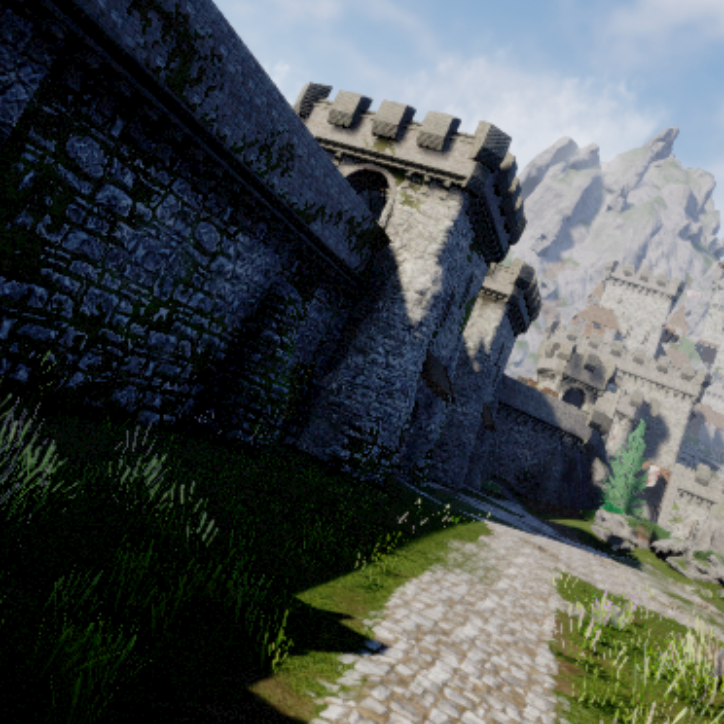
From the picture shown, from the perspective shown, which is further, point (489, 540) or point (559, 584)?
point (489, 540)

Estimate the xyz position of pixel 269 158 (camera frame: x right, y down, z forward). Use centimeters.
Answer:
(-281, -625, 1828)

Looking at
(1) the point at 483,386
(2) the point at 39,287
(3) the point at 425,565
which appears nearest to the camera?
(2) the point at 39,287

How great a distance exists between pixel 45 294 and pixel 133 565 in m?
8.16

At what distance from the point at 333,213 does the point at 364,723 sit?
60.8ft

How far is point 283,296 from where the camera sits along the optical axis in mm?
22200

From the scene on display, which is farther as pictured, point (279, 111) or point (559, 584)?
point (559, 584)

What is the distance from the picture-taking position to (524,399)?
61900 millimetres

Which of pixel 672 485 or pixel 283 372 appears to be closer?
pixel 283 372

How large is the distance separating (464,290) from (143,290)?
2069cm

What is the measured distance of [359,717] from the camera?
717 centimetres

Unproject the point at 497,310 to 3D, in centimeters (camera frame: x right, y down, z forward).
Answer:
(1033, -418, 4702)

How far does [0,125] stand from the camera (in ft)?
37.8

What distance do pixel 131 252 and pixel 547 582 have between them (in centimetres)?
1544

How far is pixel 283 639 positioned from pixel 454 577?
25.4 ft

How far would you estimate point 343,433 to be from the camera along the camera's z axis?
89.8ft

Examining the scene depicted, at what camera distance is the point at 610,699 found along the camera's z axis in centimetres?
1109

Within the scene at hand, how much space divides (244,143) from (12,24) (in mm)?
6896

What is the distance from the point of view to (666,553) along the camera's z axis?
42.7 meters

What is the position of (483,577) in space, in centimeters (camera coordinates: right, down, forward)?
(315, 532, 1698)

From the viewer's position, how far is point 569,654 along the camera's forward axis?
12939 mm

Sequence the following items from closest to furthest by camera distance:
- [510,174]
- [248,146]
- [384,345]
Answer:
[248,146], [384,345], [510,174]

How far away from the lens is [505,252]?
1468 inches
